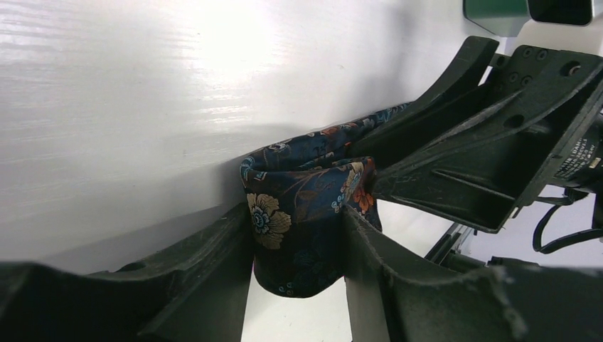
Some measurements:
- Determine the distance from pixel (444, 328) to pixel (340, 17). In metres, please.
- That's roughly 0.180 m.
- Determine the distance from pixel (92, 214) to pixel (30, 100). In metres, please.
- That's roughly 0.037 m.
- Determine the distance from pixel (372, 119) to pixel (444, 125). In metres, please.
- That's roughly 0.048 m.
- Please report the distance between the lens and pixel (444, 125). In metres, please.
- 0.210 m, roughly.
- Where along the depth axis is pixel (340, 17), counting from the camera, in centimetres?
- Its depth is about 18.1 cm.
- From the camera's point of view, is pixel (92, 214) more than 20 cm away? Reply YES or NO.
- NO.
